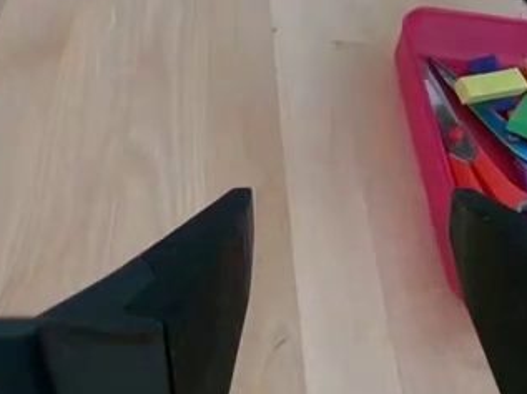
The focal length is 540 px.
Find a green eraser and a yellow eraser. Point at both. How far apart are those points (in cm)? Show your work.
Green eraser: pixel (526, 120), depth: about 36.3 cm
Yellow eraser: pixel (497, 85), depth: about 37.7 cm
Difference in the image plane: about 2.8 cm
Depth difference = 37.7 - 36.3 = 1.4 cm
Total distance = sqrt(difference in the image plane^2 + depth difference^2) = sqrt(2.8^2 + 1.4^2) = 3.1 cm
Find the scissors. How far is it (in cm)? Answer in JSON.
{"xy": [479, 177], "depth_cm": 33.1}
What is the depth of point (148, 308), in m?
0.06
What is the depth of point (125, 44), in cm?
36.5
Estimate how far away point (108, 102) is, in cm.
33.1
